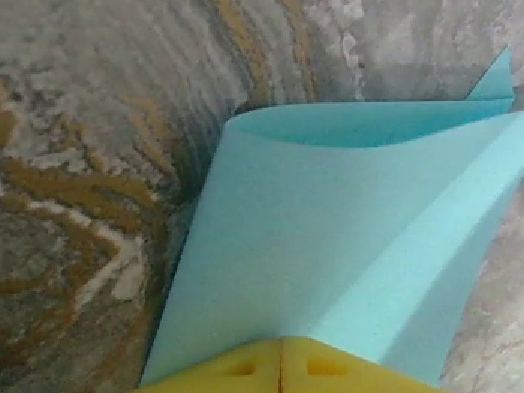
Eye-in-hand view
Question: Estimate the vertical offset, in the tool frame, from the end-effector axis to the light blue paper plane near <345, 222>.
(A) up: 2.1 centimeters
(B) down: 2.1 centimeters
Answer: A

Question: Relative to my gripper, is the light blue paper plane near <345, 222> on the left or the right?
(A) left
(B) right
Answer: B

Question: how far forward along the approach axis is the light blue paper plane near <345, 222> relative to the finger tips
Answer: 1.0 centimeters.

